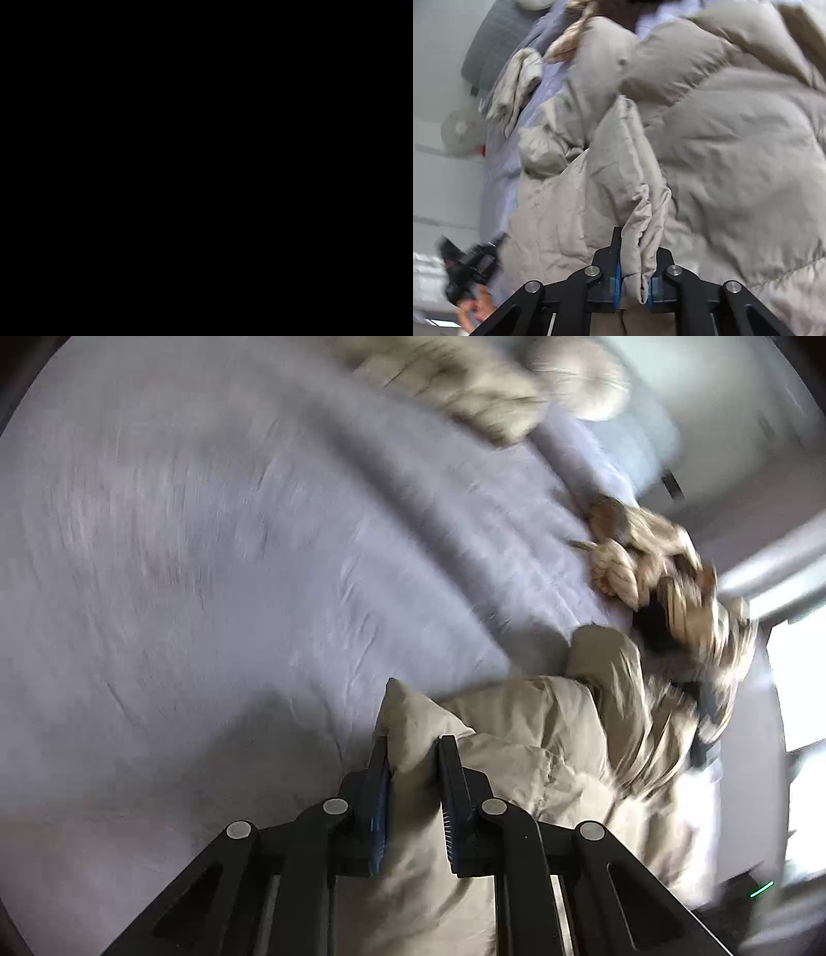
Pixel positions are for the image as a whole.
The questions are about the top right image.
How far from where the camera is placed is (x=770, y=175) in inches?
2.88

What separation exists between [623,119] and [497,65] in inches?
62.03

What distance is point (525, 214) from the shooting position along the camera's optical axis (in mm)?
240

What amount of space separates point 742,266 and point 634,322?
86 mm

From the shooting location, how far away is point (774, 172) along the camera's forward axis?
0.072 metres

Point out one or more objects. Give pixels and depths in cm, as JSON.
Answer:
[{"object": "coat", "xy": [747, 146], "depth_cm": 8.5}]

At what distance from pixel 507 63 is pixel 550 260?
1271 millimetres

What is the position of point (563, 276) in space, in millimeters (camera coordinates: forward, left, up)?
(167, 58, -107)

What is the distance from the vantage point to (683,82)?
0.397 ft

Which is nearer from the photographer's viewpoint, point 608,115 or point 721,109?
point 721,109

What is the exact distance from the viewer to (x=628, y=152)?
120 millimetres

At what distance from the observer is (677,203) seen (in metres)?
0.114

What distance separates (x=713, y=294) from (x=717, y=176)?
6.2cm

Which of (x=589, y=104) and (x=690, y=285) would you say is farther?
(x=589, y=104)

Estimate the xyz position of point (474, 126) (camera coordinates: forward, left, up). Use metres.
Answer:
(1.546, 1.484, 0.453)

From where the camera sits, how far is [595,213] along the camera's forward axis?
14.7cm

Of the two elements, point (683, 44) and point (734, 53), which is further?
point (683, 44)

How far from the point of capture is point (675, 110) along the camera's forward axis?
12.7cm
